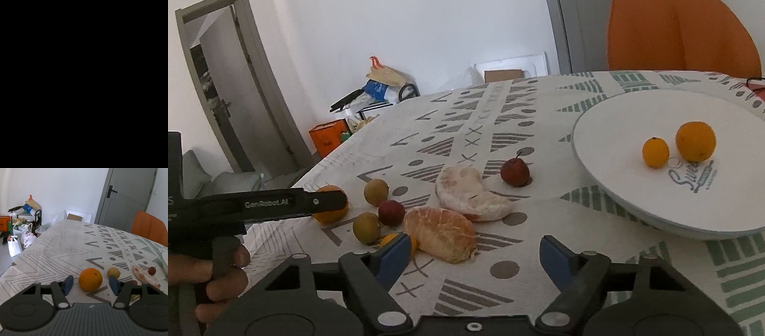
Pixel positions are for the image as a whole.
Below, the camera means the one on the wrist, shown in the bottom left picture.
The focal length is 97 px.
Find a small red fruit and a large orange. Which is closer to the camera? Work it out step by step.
Small red fruit: at (152, 271), depth ~ 23.9 cm
Large orange: at (90, 279), depth ~ 14.2 cm
Comparison: 14.2 < 23.9
Answer: large orange
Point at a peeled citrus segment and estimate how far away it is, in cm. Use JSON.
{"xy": [140, 275], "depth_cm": 21.0}
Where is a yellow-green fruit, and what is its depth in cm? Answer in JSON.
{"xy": [113, 272], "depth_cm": 19.1}
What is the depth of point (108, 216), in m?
1.585
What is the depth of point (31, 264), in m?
0.173
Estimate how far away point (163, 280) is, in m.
0.230
